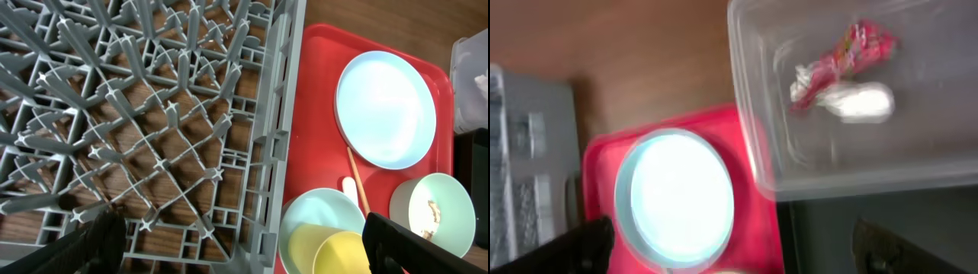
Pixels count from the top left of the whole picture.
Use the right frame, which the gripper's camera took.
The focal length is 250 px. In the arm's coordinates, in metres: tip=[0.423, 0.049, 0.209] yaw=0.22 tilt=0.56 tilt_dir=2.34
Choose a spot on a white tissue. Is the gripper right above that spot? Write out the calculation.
White tissue: pixel (861, 102)
Going straight down, the gripper lands at: (774, 185)
Error right in the image ~ 0.076 m
Error up in the image ~ 0.075 m
Image right, in the arm's axes = (cos(yaw), sin(yaw)) = (cos(0.22), sin(0.22)) = (0.976, 0.218)
Image up, in the arm's axes = (-sin(yaw), cos(yaw)) = (-0.218, 0.976)
Move = error right * image right + error up * image up = 0.076 * (0.976, 0.218) + 0.075 * (-0.218, 0.976) = (0.058, 0.090) m
New position = tip + move = (0.423, 0.049) + (0.058, 0.090) = (0.481, 0.139) m
Length of the move = sqrt(0.058**2 + 0.090**2) = 0.107 m
Lined up (within 0.02 m)? 0.107 >= 0.02, so no
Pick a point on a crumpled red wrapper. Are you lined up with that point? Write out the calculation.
Crumpled red wrapper: pixel (848, 47)
Going straight down, the gripper lands at: (774, 185)
Error right in the image ~ 0.068 m
Error up in the image ~ 0.138 m
Image right, in the arm's axes = (cos(yaw), sin(yaw)) = (cos(0.22), sin(0.22)) = (0.976, 0.218)
Image up, in the arm's axes = (-sin(yaw), cos(yaw)) = (-0.218, 0.976)
Move = error right * image right + error up * image up = 0.068 * (0.976, 0.218) + 0.138 * (-0.218, 0.976) = (0.036, 0.150) m
New position = tip + move = (0.423, 0.049) + (0.036, 0.150) = (0.459, 0.199) m
Length of the move = sqrt(0.036**2 + 0.150**2) = 0.154 m
Lined up (within 0.02 m)? 0.154 >= 0.02, so no
